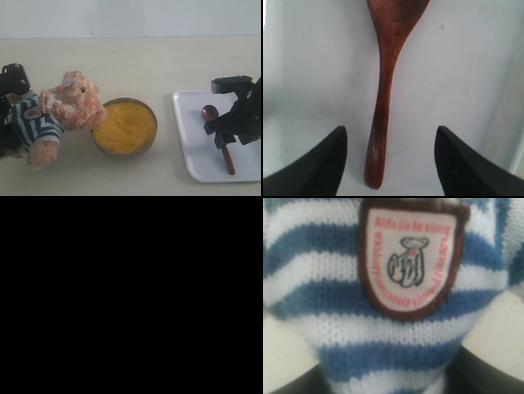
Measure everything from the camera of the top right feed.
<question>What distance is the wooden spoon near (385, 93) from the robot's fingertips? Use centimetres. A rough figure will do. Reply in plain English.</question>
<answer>The gap between the jaw tips and the wooden spoon near (385, 93) is about 3 cm.</answer>
